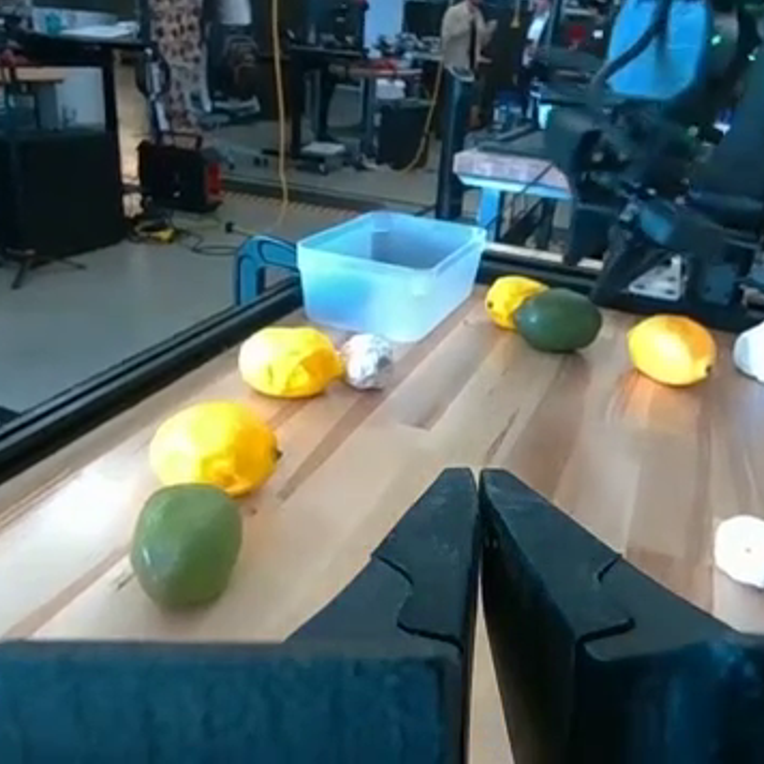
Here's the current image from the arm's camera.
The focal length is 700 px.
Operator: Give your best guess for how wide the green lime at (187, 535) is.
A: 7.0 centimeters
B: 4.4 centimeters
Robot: B
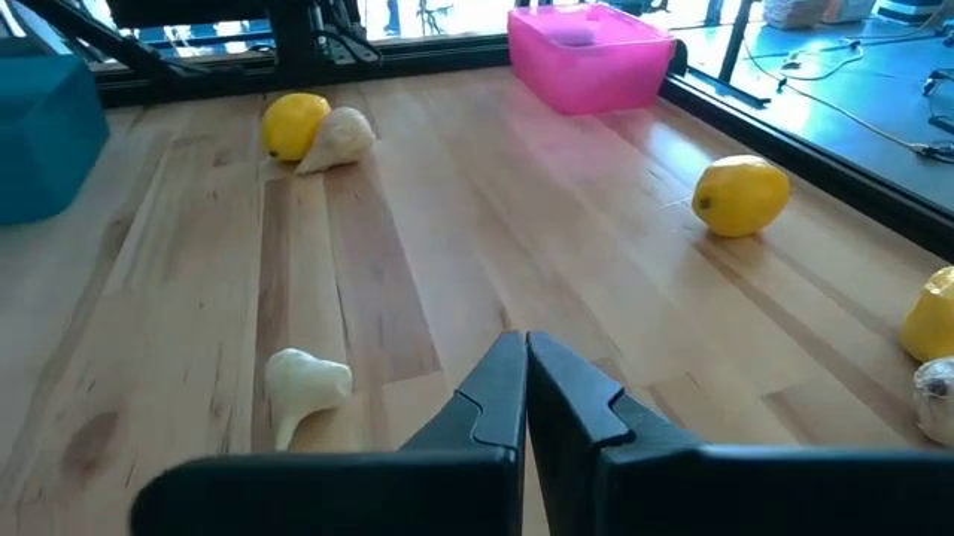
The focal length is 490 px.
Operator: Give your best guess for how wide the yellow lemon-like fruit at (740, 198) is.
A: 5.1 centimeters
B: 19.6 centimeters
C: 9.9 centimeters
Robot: A
